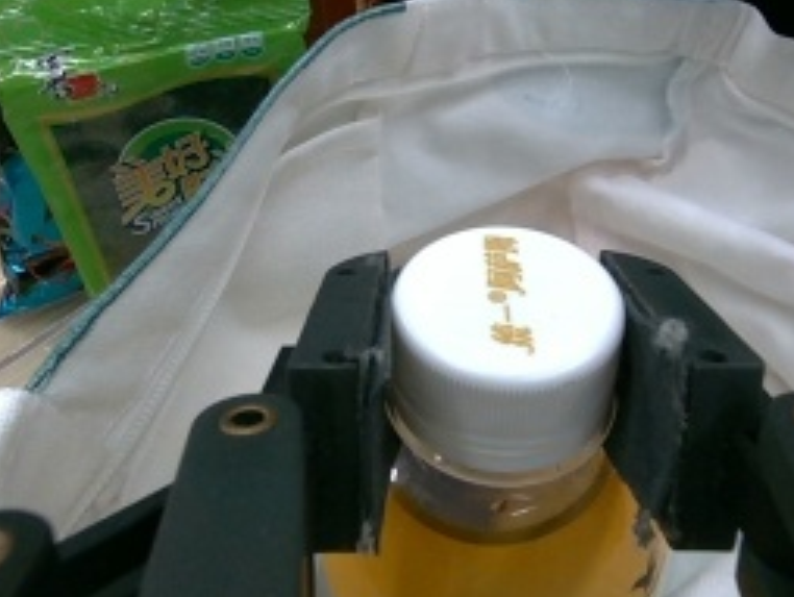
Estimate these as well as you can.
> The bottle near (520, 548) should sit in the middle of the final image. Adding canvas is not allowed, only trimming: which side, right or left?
left
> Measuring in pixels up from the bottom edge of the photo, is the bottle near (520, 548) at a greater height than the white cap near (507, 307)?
no
